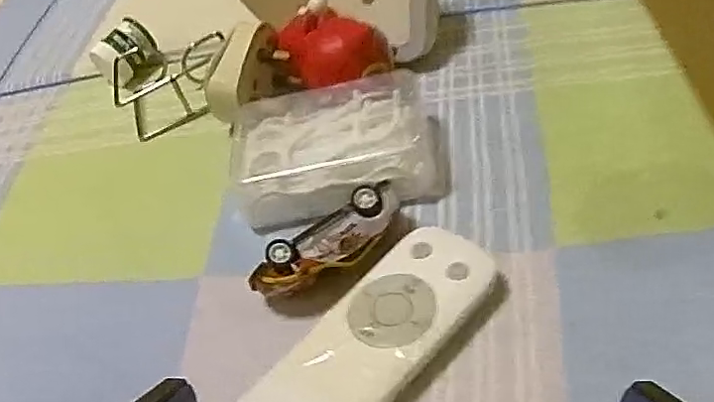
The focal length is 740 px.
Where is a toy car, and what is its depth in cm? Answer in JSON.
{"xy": [323, 252], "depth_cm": 27.0}
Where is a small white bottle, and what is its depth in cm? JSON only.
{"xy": [128, 49], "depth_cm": 41.2}
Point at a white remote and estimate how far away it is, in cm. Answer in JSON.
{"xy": [363, 361], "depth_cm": 24.5}
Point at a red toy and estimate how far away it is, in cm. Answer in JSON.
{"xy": [333, 49], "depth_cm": 33.0}
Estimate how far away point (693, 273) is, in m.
0.258
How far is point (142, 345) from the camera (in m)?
0.285
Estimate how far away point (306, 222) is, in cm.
31.5
